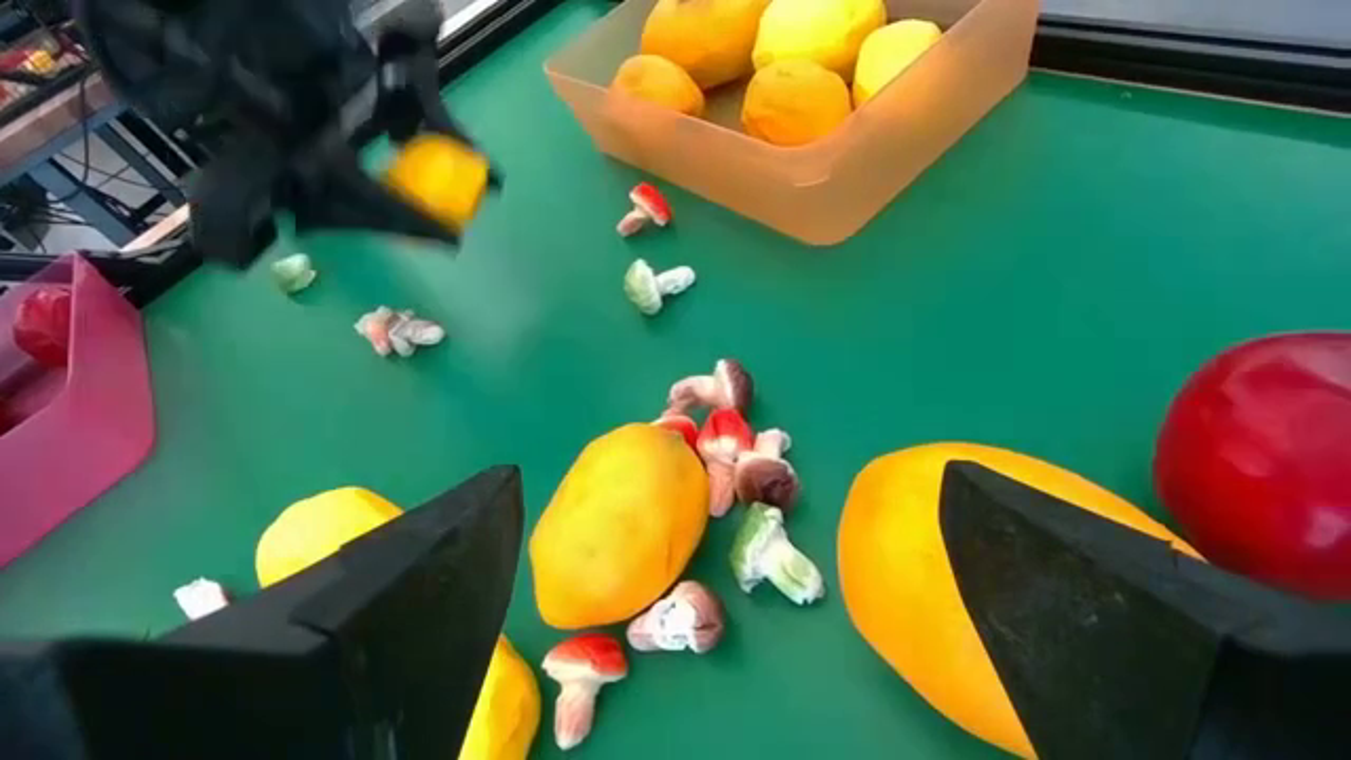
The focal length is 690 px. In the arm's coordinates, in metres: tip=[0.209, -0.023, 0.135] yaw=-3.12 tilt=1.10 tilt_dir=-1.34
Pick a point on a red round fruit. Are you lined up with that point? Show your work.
Red round fruit: pixel (1254, 440)
Going straight down, the gripper lands at: (889, 717)
Gap right in the image ≈ 0.110 m
Gap up in the image ≈ 0.048 m
Image right, in the arm's axes = (cos(yaw), sin(yaw)) = (cos(-3.12), sin(-3.12)) = (-1.000, -0.022)
Image up, in the arm's axes = (-sin(yaw), cos(yaw)) = (0.022, -1.000)
Move = gap right × image right + gap up × image up = 0.110 × (-1.000, -0.022) + 0.048 × (0.022, -1.000) = (-0.109, -0.050) m
Target = tip + move = (0.209, -0.023) + (-0.109, -0.050) = (0.100, -0.073) m
Distance to move = √((-0.109)² + (-0.050)²) = 0.120 m
Lined up (within 0.02 m)? 0.120 ≥ 0.02, so no
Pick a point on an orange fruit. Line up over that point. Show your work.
Orange fruit: pixel (655, 81)
Going straight down, the gripper lands at: (889, 717)
Gap right in the image ≈ -0.064 m
Gap up in the image ≈ 0.351 m
Image right, in the arm's axes = (cos(yaw), sin(yaw)) = (cos(-3.12), sin(-3.12)) = (-1.000, -0.022)
Image up, in the arm's axes = (-sin(yaw), cos(yaw)) = (0.022, -1.000)
Move = gap right × image right + gap up × image up = -0.064 × (-1.000, -0.022) + 0.351 × (0.022, -1.000) = (0.072, -0.350) m
Target = tip + move = (0.209, -0.023) + (0.072, -0.350) = (0.281, -0.373) m
Distance to move = √(0.072² + (-0.350)²) = 0.357 m
Lined up already (within 0.02 m)? 0.357 ≥ 0.02, so no
